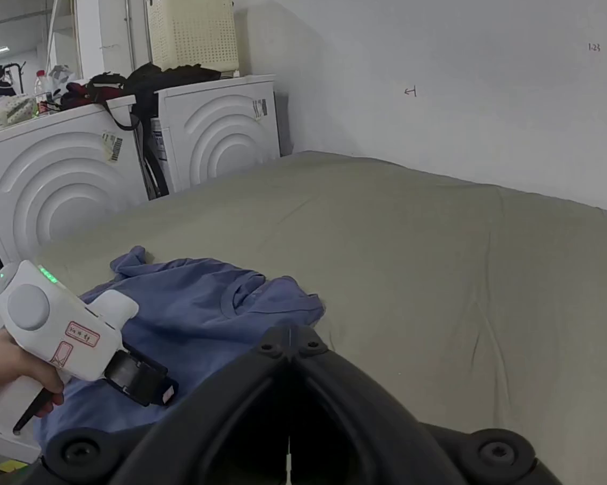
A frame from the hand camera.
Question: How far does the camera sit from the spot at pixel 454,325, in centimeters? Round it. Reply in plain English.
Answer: From the viewpoint of this photo, the spot at pixel 454,325 is 38 centimeters away.

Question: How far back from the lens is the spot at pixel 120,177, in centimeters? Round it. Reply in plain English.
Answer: In this image, the depth of the spot at pixel 120,177 is roughly 86 centimeters.

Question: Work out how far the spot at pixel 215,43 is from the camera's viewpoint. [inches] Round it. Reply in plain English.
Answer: Relative to the camera, the spot at pixel 215,43 sits at a depth of 46 inches.

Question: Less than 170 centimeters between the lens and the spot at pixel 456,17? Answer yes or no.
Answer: yes

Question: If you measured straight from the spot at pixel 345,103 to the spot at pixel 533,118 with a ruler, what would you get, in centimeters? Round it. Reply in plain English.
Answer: Taking depth into account, the spot at pixel 345,103 and the spot at pixel 533,118 are 74 centimeters apart.

